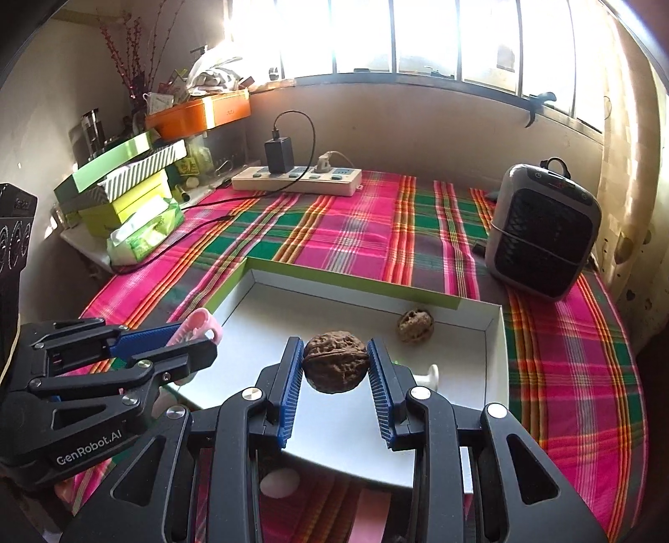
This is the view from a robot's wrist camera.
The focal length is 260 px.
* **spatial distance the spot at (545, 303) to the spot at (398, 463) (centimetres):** 23
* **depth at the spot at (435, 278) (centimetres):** 26
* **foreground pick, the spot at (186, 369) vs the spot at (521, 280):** spot at (186, 369)
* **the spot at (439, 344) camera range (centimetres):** 19
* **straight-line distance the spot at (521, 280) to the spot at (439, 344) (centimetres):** 12
